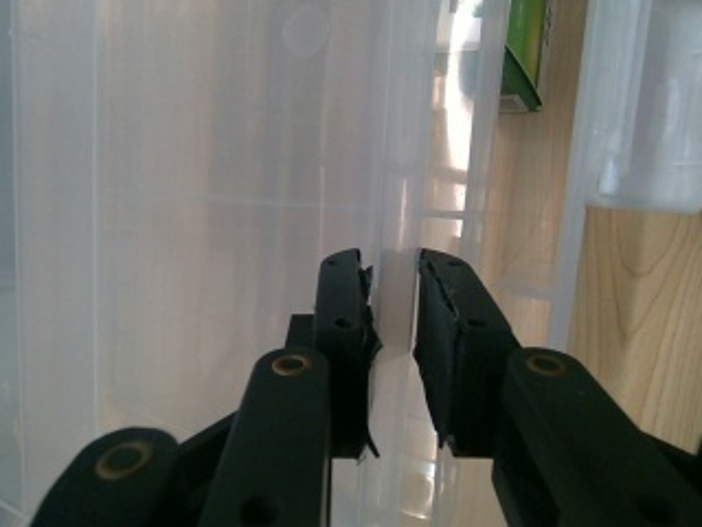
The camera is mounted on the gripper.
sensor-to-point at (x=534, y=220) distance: 22.7 cm.
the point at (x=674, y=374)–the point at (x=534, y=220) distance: 8.8 cm.
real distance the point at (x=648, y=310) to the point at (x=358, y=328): 18.3 cm.
